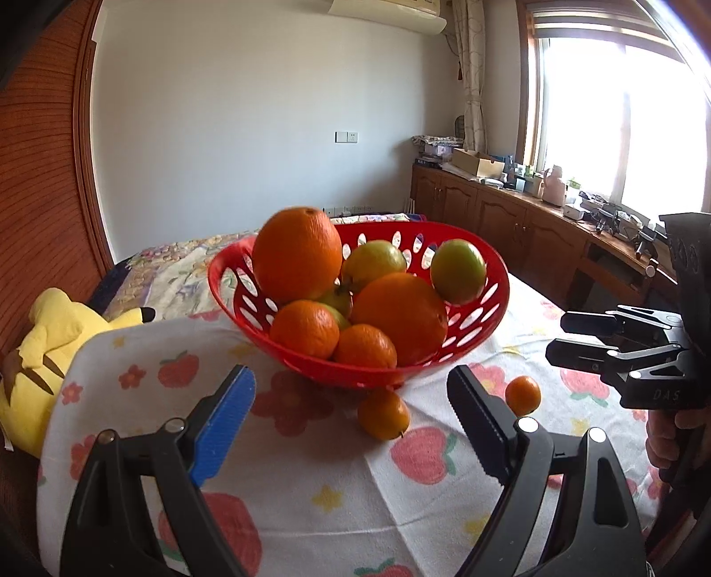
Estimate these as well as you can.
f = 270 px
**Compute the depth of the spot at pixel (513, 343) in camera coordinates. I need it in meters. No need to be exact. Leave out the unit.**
0.27

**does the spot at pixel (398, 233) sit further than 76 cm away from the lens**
no

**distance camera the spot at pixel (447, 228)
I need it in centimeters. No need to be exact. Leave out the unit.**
28

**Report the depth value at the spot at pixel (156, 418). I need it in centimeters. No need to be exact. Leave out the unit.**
17

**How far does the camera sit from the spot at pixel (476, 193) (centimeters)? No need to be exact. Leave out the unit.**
151

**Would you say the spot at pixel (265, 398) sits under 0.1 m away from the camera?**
no

